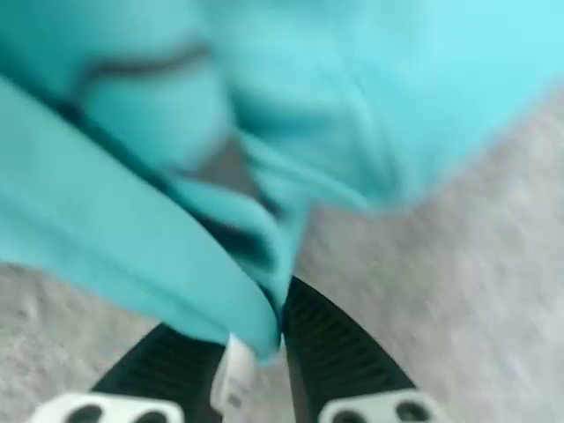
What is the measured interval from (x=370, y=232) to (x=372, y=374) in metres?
0.060

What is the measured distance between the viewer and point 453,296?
15.6cm

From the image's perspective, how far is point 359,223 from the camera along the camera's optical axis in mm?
136

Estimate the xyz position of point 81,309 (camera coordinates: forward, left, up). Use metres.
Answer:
(0.134, 0.070, -0.033)

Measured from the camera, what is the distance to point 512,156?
0.134m

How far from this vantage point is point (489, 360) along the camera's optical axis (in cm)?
17.4

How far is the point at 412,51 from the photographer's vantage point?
113 mm

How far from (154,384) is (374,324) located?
0.096m

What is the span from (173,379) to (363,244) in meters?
0.079

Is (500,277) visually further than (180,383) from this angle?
Yes

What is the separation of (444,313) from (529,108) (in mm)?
81

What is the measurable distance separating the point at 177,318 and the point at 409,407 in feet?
0.187

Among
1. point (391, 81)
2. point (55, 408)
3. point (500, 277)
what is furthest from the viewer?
point (500, 277)

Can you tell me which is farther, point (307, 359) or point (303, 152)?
point (303, 152)

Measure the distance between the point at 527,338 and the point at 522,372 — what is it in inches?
0.79

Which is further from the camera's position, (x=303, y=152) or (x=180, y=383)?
(x=303, y=152)

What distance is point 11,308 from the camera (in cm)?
13.0

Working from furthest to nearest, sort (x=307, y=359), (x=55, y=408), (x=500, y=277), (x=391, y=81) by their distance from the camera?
(x=500, y=277)
(x=391, y=81)
(x=307, y=359)
(x=55, y=408)

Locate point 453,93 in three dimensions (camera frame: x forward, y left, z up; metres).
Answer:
(0.118, -0.048, 0.035)

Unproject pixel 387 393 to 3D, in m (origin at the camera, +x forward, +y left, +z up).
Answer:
(0.079, -0.019, -0.036)

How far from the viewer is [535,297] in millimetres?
162

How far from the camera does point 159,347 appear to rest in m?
0.092

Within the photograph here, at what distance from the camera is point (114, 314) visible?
13.6 centimetres
